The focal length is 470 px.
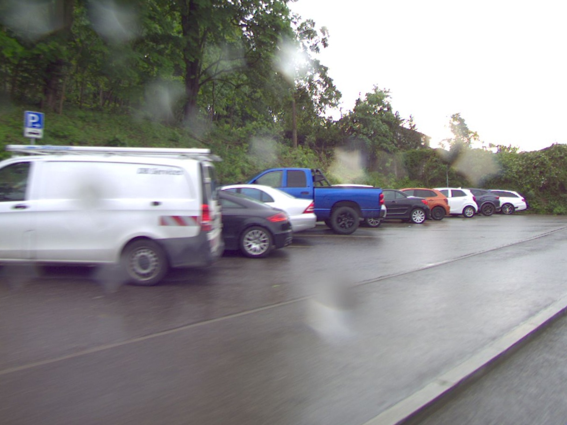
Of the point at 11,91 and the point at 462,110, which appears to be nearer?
the point at 11,91

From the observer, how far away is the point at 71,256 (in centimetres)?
648

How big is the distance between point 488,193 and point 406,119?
17.2 metres

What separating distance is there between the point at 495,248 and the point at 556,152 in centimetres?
2496

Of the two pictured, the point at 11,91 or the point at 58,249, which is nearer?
the point at 58,249

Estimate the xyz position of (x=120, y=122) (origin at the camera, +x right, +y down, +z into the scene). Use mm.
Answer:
(-7474, -3988, 20440)

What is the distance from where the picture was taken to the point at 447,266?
894 centimetres

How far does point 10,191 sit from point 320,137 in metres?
37.1

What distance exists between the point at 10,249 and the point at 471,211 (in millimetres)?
23189

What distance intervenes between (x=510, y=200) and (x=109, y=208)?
2898cm

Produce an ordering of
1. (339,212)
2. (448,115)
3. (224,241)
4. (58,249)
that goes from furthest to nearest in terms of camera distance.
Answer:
(448,115), (339,212), (224,241), (58,249)

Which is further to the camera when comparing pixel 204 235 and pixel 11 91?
pixel 11 91

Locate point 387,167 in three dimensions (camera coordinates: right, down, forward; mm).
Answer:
(8366, -3568, 39461)

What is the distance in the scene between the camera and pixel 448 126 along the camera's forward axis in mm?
34995

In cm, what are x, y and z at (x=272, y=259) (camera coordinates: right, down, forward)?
(-24, 88, 928)

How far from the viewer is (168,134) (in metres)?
21.3

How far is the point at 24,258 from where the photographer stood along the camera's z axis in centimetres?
644

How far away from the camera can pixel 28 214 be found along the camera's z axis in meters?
6.39

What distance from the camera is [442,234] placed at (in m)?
15.1

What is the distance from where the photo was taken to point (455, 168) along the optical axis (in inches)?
1364

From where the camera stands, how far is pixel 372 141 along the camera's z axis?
126 feet

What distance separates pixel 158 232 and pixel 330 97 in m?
35.0

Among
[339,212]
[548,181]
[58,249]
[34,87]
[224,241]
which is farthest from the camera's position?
[548,181]
